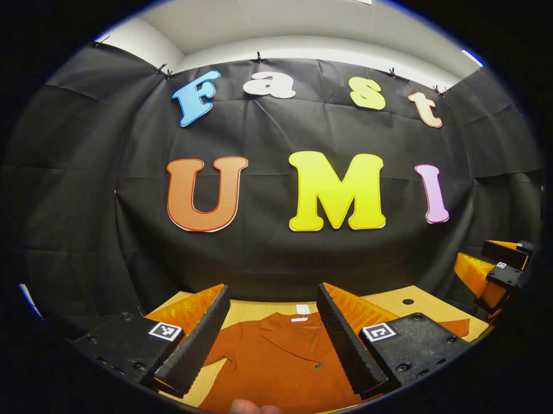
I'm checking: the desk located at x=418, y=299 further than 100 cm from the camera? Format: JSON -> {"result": false}
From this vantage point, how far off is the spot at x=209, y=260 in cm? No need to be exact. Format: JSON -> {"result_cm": 60}
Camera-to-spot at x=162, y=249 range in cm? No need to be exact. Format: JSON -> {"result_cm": 61}
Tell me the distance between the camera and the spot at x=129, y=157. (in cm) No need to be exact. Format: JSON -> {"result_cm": 61}
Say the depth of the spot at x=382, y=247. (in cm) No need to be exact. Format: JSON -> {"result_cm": 58}
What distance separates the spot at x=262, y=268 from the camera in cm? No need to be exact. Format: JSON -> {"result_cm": 60}
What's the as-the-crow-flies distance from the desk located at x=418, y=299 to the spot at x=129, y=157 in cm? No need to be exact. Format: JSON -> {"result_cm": 146}
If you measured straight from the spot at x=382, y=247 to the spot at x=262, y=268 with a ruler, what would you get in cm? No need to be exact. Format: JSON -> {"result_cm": 44}
